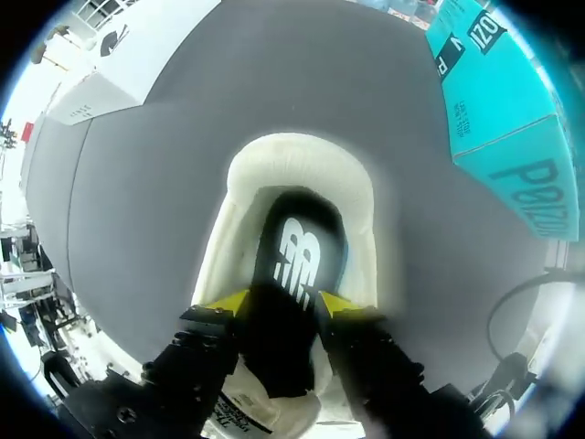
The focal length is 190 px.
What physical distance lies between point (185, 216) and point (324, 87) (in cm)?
18.9

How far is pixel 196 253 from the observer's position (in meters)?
0.169

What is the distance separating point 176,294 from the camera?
17.1 cm

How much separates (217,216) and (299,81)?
0.517ft

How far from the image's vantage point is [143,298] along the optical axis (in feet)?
0.576

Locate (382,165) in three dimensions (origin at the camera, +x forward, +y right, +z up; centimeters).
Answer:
(15.6, 8.7, 5.2)

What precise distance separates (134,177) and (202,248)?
129mm

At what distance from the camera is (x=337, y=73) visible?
0.513 feet

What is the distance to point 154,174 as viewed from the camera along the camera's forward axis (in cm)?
17.1

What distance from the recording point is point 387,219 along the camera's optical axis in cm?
15.6

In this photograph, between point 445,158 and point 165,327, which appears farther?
point 165,327

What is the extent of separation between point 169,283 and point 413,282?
0.825 ft

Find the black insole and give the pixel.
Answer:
(297, 252)

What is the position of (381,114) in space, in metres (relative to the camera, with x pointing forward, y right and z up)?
(0.154, 0.095, 0.107)

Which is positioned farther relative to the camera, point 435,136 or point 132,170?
point 132,170

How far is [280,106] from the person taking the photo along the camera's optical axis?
0.161m

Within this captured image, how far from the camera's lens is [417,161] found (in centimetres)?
15.3
